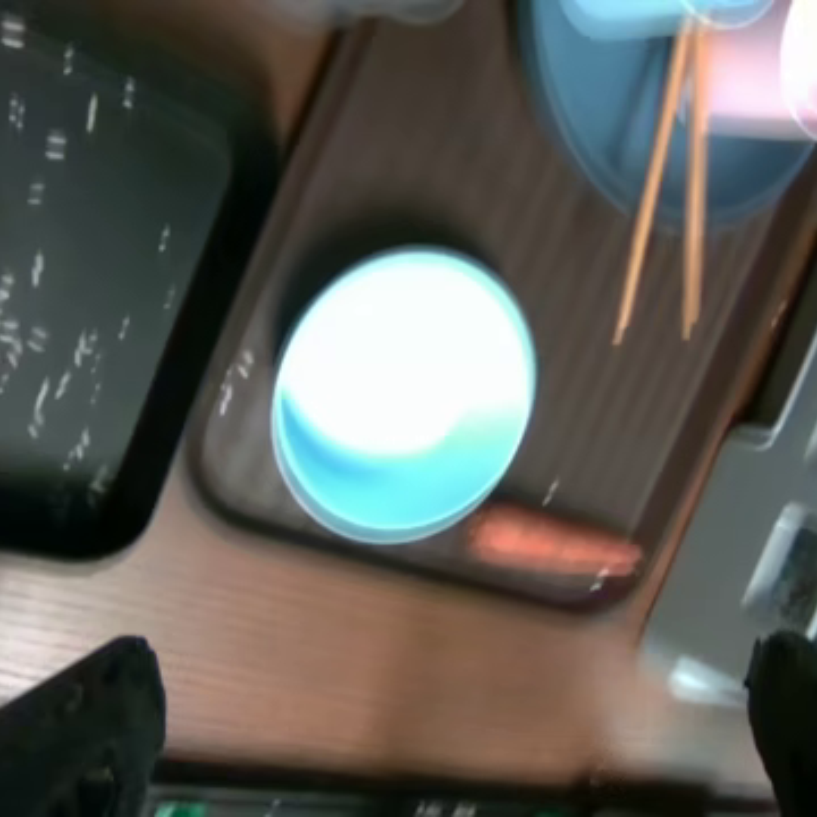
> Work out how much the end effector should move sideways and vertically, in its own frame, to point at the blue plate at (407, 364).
left by 2.0 cm, down by 6.2 cm
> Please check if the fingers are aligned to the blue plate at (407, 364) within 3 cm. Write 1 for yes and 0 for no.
0
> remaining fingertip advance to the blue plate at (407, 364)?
approx. 25.2 cm
